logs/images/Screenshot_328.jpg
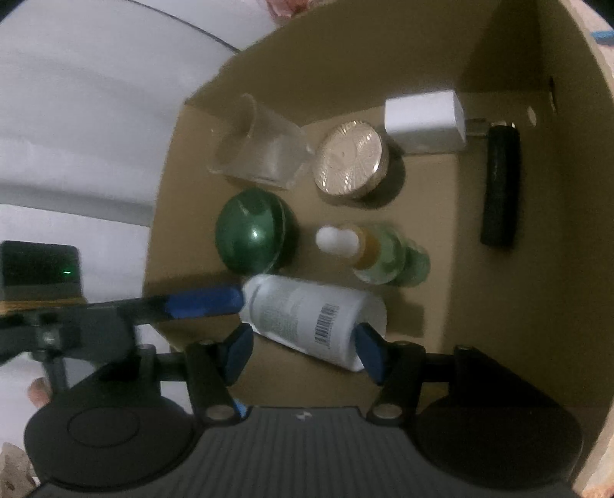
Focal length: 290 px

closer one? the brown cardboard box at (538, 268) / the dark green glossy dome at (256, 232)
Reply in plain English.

Closer: the brown cardboard box

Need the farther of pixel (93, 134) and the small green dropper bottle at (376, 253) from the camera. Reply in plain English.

Pixel (93, 134) is the more distant one.

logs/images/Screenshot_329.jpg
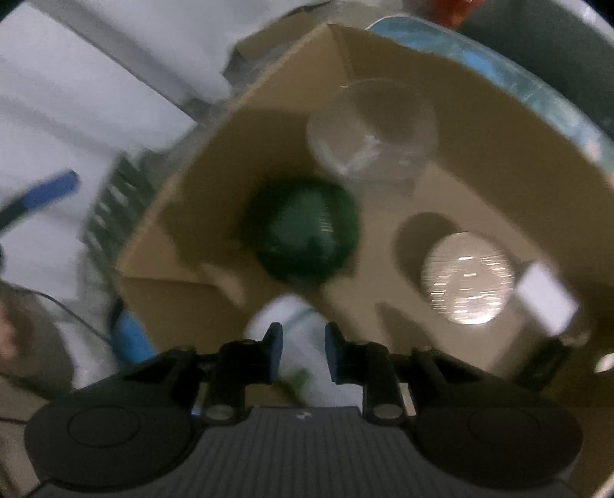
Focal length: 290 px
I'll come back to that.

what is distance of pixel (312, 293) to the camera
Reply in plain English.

It's about 0.230 metres away.

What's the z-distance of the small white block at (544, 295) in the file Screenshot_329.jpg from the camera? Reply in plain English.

Roughly 0.143 metres.

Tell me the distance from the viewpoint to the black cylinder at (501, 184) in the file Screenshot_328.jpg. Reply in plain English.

Around 0.126 metres.

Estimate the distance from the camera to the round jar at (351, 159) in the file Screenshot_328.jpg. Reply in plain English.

Somewhere near 0.166 metres.

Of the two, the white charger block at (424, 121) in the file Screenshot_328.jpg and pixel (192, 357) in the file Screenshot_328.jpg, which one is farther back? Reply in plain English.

The white charger block at (424, 121) in the file Screenshot_328.jpg is further.

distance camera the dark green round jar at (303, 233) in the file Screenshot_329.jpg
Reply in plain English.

I'd say 0.186 metres.

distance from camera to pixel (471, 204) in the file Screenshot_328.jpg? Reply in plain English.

It's 0.152 metres away.

